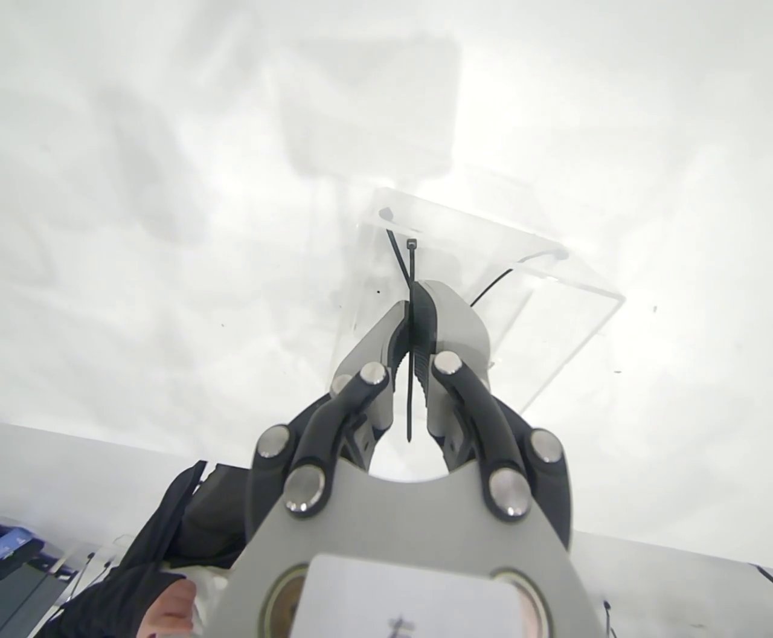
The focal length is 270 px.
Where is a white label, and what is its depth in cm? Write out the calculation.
Position in the image: (350, 597)
Edge pixels: (301, 596), (518, 596)
Size in the image = 518 − 301 = 217 px
Actual size ≈ 3.6 cm
Depth = focal length × actual size ÷ size in the image = 270 × 3.6 ÷ 217 = 4.5 cm
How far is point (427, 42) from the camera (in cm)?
9.1
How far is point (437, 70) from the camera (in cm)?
9.5
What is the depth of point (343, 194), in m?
0.118
